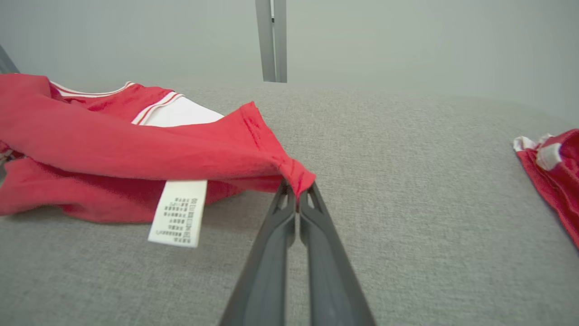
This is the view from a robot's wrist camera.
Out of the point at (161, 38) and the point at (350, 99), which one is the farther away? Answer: point at (161, 38)
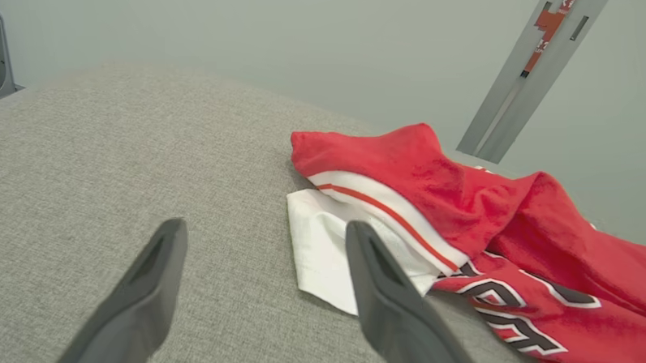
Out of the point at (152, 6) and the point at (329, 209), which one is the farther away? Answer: point at (152, 6)
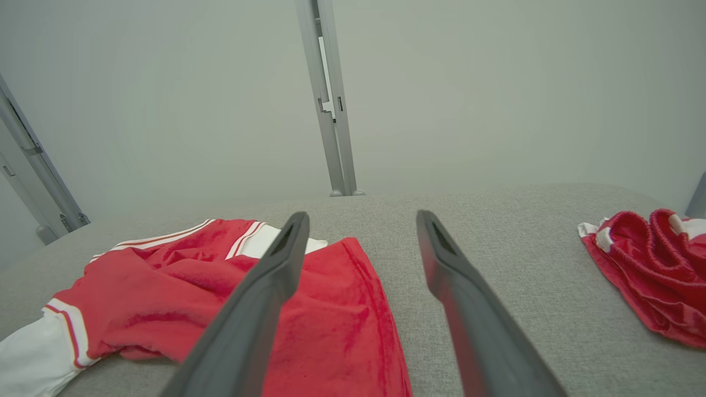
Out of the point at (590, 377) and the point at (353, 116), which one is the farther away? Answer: point at (353, 116)
